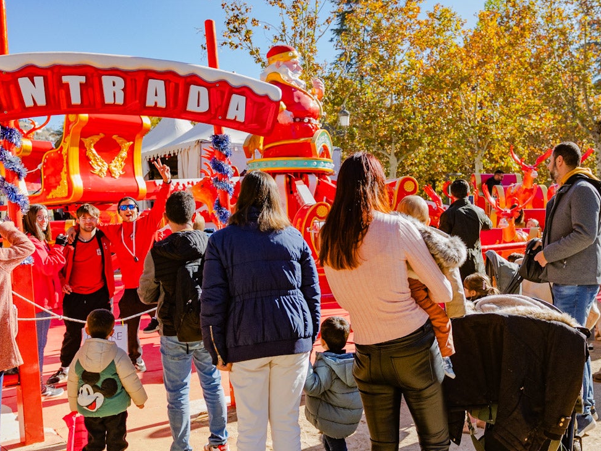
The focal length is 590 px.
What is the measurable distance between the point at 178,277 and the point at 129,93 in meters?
2.52

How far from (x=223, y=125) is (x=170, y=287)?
263 centimetres

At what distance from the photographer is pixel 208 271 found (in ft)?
9.04

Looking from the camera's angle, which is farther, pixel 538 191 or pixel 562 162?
pixel 538 191

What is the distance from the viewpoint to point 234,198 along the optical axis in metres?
9.27

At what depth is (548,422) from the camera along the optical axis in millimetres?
2628

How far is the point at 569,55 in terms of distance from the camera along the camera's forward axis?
2128 centimetres

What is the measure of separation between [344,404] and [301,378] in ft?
1.34

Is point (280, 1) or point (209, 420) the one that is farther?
point (280, 1)

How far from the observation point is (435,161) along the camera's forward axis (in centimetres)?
2514

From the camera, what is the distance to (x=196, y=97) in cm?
545

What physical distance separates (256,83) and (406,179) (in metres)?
4.00

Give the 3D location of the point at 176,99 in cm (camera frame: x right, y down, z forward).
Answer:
(-112, -114, 543)

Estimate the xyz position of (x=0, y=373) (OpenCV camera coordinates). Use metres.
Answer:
(-1.79, 0.88, 3.57)

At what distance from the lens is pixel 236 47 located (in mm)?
18737

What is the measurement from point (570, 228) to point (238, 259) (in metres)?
2.40

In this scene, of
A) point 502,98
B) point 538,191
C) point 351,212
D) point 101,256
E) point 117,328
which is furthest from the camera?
point 502,98

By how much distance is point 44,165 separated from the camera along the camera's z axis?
9.42 metres

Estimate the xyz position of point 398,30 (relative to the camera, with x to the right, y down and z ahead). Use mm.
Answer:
(3693, -7318, 22103)

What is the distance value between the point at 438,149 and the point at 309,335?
22.4 m

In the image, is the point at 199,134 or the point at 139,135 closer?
the point at 139,135

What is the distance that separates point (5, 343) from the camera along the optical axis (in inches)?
140

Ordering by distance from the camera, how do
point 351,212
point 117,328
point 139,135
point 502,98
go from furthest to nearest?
point 502,98, point 139,135, point 117,328, point 351,212
